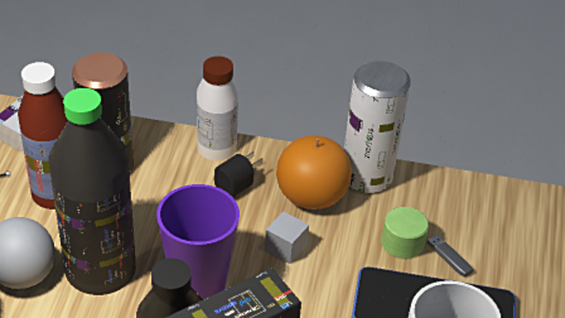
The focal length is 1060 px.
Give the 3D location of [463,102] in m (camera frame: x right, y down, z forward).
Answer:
(0.378, -0.117, 2.289)

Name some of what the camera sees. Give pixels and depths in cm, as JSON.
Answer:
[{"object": "bottle", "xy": [40, 128], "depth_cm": 97.6}, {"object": "cup", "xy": [199, 223], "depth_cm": 98.0}]

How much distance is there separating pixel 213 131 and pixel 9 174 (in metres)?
0.216

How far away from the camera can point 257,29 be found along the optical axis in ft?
8.003

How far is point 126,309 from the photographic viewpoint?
3.170ft

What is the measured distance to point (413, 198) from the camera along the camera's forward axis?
3.576ft

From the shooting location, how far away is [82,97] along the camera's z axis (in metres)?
0.857

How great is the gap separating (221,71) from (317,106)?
1.217 metres

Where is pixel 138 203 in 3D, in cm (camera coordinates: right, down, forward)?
(-14.5, 4.5, 106.4)

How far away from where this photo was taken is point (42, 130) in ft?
3.208

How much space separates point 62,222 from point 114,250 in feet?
0.177

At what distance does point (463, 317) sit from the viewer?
917 mm

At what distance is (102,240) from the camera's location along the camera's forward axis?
36.44 inches

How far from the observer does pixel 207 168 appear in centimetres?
110.6
